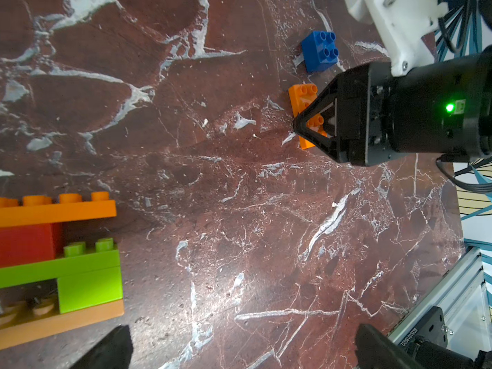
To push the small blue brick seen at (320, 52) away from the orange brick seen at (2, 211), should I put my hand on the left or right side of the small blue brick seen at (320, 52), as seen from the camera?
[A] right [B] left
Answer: [B] left
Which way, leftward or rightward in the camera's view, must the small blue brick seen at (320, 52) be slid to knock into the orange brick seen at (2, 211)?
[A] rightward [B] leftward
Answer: [B] leftward
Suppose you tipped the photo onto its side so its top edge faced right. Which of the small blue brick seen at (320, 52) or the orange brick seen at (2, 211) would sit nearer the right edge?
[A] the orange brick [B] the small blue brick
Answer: [B] the small blue brick
